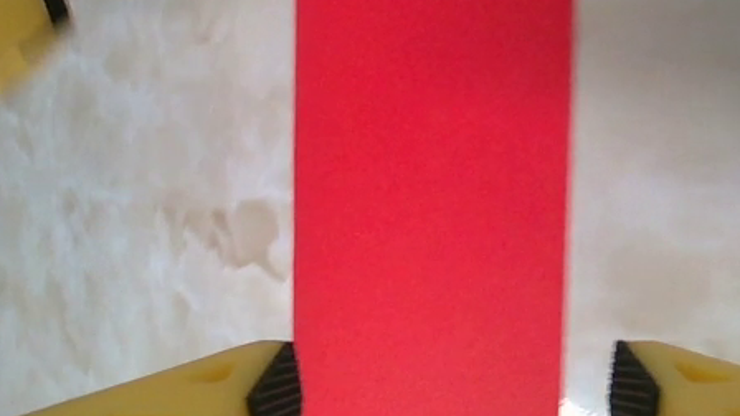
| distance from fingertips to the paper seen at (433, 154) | 9 cm |
